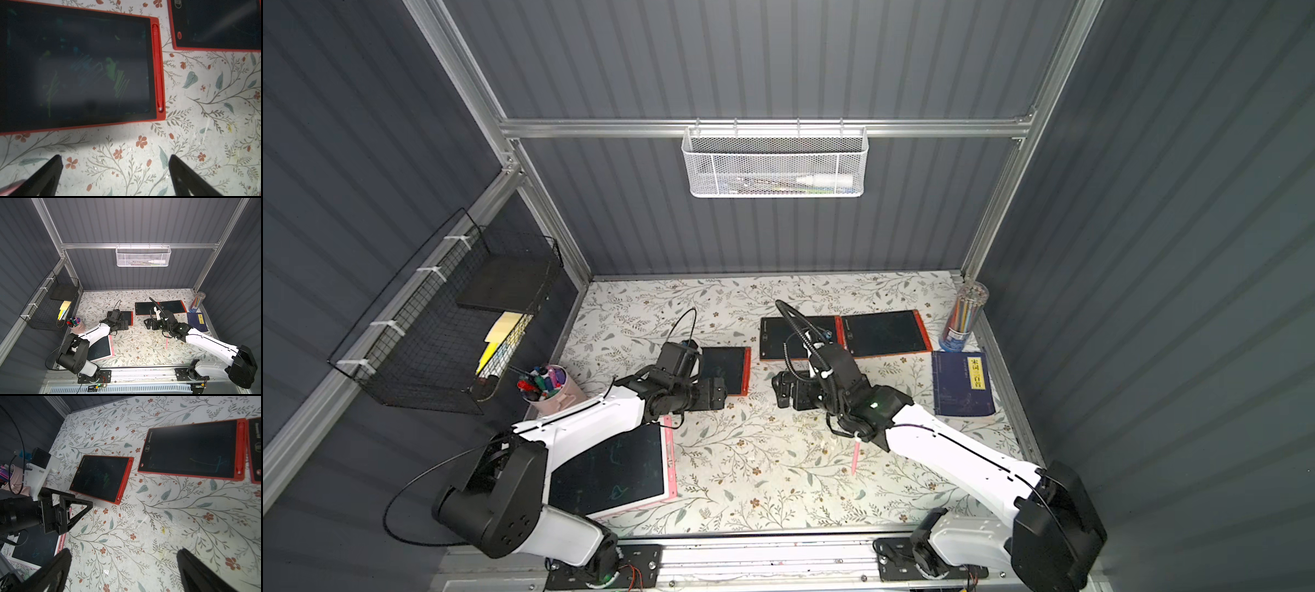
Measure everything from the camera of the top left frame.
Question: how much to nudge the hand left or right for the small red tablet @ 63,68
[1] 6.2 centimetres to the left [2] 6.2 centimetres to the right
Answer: [1] 6.2 centimetres to the left

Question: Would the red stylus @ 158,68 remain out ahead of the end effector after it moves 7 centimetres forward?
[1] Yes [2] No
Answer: [1] Yes

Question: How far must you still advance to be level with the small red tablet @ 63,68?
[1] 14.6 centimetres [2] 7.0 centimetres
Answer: [2] 7.0 centimetres

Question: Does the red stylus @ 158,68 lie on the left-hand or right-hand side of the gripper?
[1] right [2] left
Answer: [1] right

